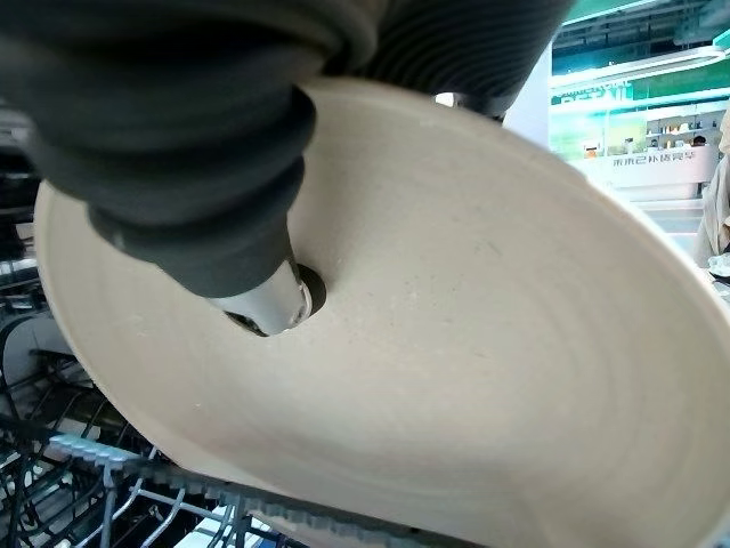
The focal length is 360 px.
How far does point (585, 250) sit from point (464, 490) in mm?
108

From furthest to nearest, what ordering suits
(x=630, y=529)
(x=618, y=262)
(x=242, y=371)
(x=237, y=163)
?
(x=242, y=371)
(x=630, y=529)
(x=618, y=262)
(x=237, y=163)

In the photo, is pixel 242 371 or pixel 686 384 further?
pixel 242 371

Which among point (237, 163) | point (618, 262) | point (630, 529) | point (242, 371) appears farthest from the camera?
point (242, 371)

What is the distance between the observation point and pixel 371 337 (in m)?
0.127

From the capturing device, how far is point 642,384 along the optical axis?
90 mm

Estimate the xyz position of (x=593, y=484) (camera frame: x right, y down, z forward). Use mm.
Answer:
(75, 59, 109)

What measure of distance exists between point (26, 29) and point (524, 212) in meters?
0.081

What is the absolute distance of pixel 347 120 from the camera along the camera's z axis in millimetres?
73

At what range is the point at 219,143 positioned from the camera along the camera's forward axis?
50mm

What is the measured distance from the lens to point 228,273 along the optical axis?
6.8 cm

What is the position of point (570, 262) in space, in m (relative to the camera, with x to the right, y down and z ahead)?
(0.049, -0.006, 0.080)

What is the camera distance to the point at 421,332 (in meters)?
0.119

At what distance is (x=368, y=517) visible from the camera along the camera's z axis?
0.488ft

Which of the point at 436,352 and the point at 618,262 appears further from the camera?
the point at 436,352

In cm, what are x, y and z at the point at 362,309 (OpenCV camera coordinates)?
(0.5, 0.6, 12.2)

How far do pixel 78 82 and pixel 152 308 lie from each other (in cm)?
11.7

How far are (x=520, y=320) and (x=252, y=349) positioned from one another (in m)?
0.103

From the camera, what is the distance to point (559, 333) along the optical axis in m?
0.097

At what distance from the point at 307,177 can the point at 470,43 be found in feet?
0.146

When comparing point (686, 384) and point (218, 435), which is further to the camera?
point (218, 435)

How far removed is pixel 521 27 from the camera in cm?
6.2
